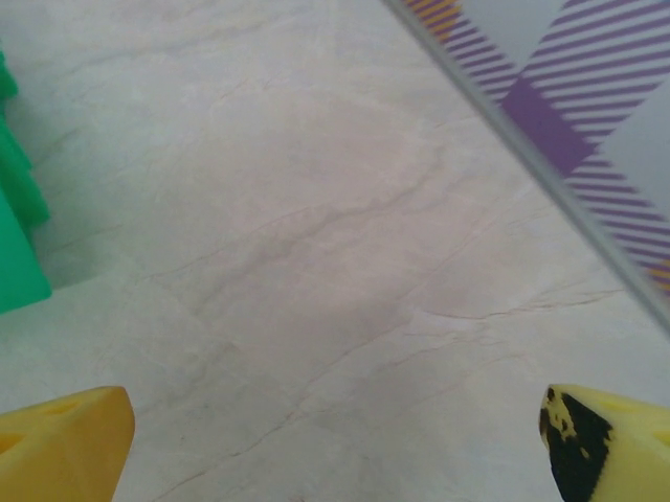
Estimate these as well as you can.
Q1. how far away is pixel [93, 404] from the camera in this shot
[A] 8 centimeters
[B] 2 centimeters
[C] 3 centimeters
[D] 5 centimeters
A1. A

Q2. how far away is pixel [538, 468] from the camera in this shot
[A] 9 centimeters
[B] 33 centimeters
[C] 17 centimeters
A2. C

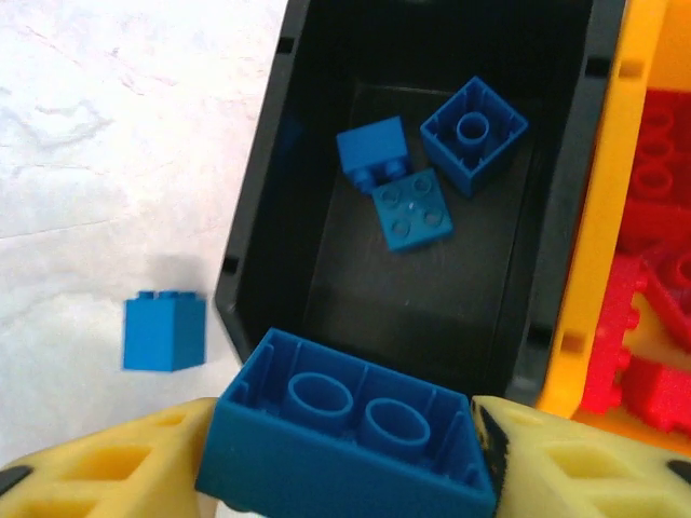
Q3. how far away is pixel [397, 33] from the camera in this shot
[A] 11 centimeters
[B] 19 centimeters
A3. B

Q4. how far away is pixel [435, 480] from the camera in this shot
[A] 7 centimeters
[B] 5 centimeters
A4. A

